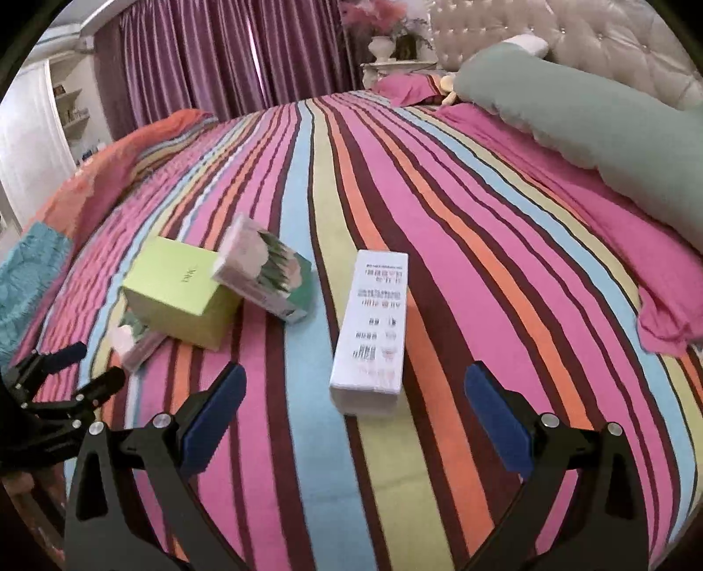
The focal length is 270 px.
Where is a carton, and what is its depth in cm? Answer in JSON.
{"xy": [367, 369], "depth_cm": 10.8}
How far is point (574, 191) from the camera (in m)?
0.242
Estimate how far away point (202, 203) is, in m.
0.351
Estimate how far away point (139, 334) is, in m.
0.168
